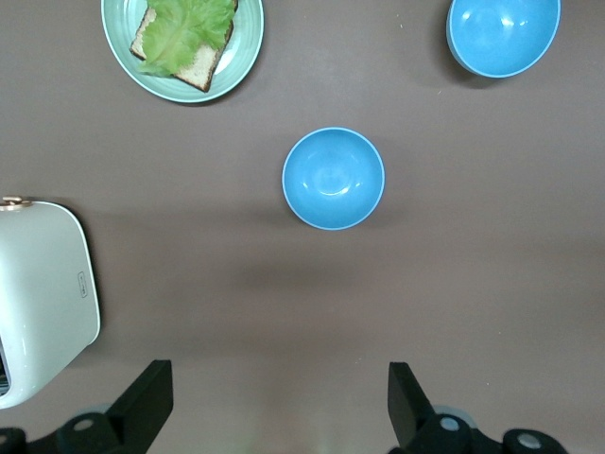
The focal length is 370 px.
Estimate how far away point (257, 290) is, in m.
0.576
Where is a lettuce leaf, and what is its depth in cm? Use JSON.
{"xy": [185, 24], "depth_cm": 44.6}
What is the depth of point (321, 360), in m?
0.611
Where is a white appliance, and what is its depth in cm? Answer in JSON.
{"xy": [49, 303], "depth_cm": 44.9}
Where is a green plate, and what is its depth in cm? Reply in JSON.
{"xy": [123, 14], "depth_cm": 46.1}
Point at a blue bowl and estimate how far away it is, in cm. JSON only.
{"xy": [333, 177], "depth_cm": 51.3}
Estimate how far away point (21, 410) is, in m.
0.622
